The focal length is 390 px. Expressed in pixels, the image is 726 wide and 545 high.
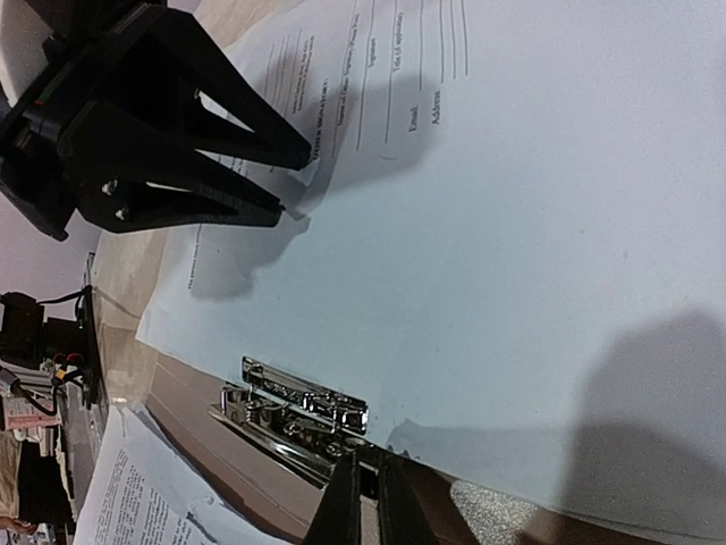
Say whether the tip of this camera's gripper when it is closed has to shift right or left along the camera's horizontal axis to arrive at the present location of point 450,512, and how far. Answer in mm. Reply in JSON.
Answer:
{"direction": "right", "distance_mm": 22}

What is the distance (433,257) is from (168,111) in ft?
0.407

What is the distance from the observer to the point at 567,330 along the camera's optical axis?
0.260 feet

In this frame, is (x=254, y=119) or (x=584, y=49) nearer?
(x=584, y=49)

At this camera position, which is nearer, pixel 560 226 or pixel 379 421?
pixel 560 226

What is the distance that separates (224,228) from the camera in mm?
191

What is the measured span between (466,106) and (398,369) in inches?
3.20

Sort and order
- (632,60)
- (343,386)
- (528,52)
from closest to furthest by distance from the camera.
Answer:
(632,60), (528,52), (343,386)

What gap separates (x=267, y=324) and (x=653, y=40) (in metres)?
0.163

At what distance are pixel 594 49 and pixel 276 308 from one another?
141 mm

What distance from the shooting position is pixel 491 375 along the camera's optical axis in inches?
3.54

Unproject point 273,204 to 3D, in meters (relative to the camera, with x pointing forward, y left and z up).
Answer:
(0.138, 0.033, 0.024)

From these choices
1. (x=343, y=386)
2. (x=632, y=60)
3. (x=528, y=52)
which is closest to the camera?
(x=632, y=60)

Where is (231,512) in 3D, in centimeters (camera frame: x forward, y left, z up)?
(13.9, 5.8, -10.5)

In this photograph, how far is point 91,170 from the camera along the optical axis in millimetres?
97

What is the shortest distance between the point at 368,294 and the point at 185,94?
0.363 ft

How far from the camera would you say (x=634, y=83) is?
0.073m

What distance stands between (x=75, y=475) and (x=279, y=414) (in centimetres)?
70.1

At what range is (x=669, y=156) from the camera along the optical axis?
6.7cm

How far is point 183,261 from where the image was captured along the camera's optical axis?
22.0 centimetres

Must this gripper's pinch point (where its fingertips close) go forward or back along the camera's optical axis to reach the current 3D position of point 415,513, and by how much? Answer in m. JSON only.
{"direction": "back", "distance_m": 0.029}

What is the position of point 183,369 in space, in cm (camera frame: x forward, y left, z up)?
(20.1, 10.4, -5.6)

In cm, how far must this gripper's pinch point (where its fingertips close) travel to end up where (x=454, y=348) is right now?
4.0

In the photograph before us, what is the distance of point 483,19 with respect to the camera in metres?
0.108

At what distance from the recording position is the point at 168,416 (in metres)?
0.207

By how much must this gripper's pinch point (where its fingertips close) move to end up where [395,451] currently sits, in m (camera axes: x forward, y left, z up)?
(0.011, -0.008, 0.001)

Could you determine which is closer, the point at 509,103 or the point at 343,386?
the point at 509,103
